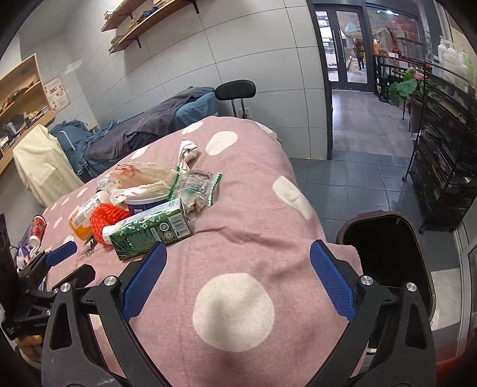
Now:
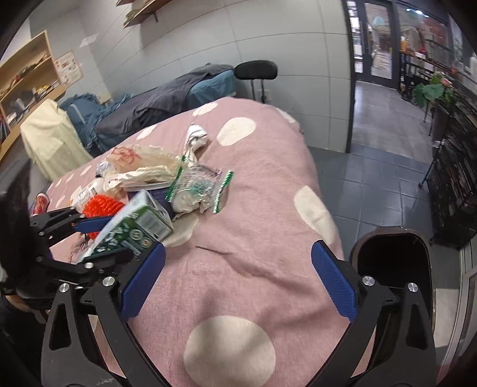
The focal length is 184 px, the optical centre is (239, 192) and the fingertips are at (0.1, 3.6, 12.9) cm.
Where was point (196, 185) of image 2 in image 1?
[192, 184]
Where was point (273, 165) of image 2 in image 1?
[253, 163]
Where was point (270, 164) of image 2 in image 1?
[251, 163]
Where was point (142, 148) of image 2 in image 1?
[141, 164]
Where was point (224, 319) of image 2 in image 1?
[224, 277]
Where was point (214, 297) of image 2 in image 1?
[214, 263]
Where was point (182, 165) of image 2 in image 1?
[178, 173]
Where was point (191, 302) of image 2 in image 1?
[195, 270]
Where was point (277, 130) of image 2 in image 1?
[255, 138]
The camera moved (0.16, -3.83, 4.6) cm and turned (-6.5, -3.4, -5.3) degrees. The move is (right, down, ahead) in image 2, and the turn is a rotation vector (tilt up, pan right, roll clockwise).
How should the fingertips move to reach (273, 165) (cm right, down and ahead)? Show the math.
Same point in image 1: (253, 163)
Lens distortion: small
With the camera's turn undone = (253, 163) rotated by (6.5, 3.4, 5.3) degrees = (268, 143)
Disparity in y = 143 - 165 = -22 px
Pixels from centre = 143 - 192 = -49 px
Depth = (focal length * move down - pixels from centre * move ahead) / disparity = (184 * (-3.83) - (-49) * 4.6) / (-22) = (-704.72 - (-225.4)) / (-22) = -479.32 / (-22) = 21.8 cm
Right of the camera: about 4.1 cm
Down from the camera: about -3.4 cm
From the fingertips = (right, down, depth) - fingertips = (4.1, -3.4, 21.8) - (0.1, 3.6, 12.9) = (4.0, -7.0, 8.9) cm
If I closed now, would that point be between the fingertips? no
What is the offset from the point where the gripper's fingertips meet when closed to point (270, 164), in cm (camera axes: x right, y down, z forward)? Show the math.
Same point in image 1: (251, 163)
Lens distortion: small
With the camera's turn undone = (251, 163) rotated by (6.5, 3.4, 5.3) degrees = (266, 143)
Disparity in y = 143 - 164 = -21 px
Pixels from centre = 143 - 192 = -49 px
Depth = (focal length * move down - pixels from centre * move ahead) / disparity = (184 * (-3.83) - (-49) * 4.6) / (-21) = (-704.72 - (-225.4)) / (-21) = -479.32 / (-21) = 22.8 cm
Right of the camera: about 4.0 cm
Down from the camera: about -3.6 cm
From the fingertips = (right, down, depth) - fingertips = (4.0, -3.6, 22.8) - (0.1, 3.6, 12.9) = (3.9, -7.2, 9.9) cm
If I closed now, would that point be between the fingertips? no
